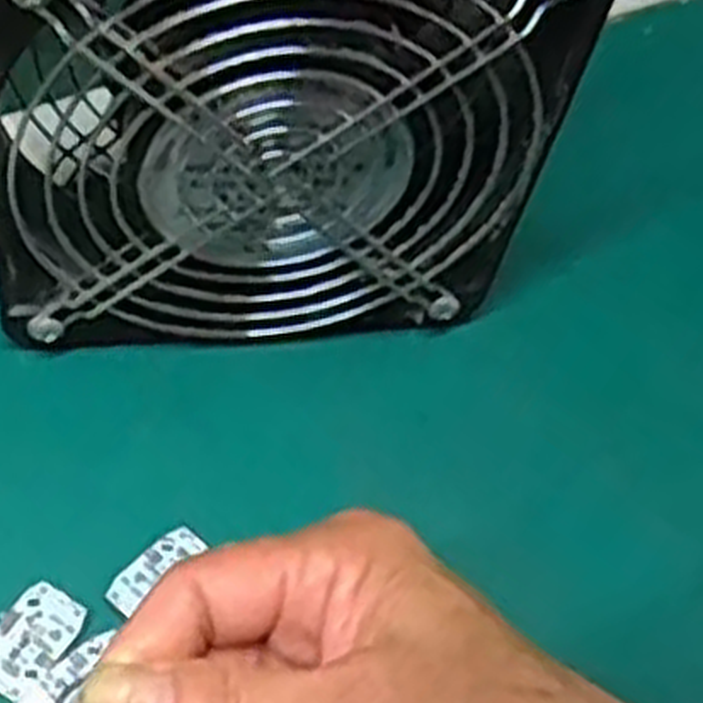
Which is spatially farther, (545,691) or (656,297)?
(656,297)

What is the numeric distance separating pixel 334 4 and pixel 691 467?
0.619ft

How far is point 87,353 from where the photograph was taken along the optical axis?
35.6 centimetres

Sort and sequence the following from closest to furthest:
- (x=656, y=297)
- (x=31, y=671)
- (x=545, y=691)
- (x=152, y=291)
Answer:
(x=545, y=691) < (x=31, y=671) < (x=152, y=291) < (x=656, y=297)

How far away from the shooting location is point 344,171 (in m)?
0.318

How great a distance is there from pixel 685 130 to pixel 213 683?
0.315 metres

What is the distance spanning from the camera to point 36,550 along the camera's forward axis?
1.053 ft

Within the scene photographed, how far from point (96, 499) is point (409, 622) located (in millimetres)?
132

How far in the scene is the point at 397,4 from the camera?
269mm

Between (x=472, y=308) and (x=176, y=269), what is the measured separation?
0.098 m

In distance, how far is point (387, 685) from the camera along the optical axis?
224mm

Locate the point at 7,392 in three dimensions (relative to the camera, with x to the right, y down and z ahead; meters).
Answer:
(-0.102, 0.012, 0.346)

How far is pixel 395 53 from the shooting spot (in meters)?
0.283

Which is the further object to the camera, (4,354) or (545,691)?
(4,354)

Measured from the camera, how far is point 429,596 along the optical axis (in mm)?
242

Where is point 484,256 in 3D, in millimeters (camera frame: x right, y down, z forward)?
(39, -28, 362)

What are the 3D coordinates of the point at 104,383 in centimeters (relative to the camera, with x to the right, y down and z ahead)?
(-7.4, 1.0, 35.3)

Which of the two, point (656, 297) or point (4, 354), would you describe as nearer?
point (4, 354)

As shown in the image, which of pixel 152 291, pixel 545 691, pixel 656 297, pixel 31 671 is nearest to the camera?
pixel 545 691

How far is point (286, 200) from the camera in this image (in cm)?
32.0

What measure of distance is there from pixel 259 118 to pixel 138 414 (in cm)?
10.3

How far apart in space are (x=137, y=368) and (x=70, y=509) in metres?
0.048

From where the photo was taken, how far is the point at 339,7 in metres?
0.269
